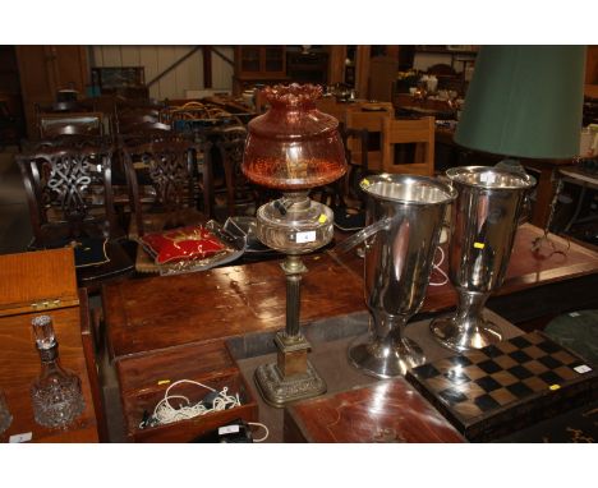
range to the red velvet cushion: 8.6 ft
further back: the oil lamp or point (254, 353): point (254, 353)
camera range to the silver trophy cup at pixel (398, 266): 6.2 ft
